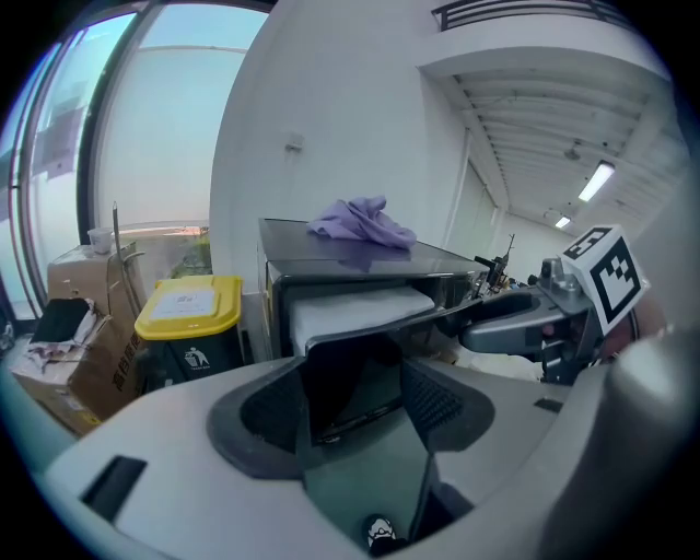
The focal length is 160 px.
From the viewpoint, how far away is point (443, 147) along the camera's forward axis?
1.317 meters

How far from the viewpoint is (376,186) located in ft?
3.477

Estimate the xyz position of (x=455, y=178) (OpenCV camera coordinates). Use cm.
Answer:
(127.0, -124.0, 167.5)

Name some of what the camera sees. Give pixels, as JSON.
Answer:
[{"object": "panel", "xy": [353, 376]}]

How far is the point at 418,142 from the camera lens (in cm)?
110.5

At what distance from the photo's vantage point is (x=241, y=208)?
651 mm

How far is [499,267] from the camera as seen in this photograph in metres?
3.007

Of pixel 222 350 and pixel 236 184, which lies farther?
pixel 236 184

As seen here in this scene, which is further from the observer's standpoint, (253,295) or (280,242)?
(253,295)

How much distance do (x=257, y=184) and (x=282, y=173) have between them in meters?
0.136

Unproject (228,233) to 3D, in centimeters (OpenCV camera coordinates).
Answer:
(-59.0, -21.1, 65.3)

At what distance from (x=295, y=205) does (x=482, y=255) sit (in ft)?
18.025

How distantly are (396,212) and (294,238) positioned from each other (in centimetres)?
126.2

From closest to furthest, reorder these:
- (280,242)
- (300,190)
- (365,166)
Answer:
(280,242) → (300,190) → (365,166)

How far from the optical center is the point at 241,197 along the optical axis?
0.632 m

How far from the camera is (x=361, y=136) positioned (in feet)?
2.736

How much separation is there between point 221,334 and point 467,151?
2.875 m

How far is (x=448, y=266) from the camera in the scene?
0.210m
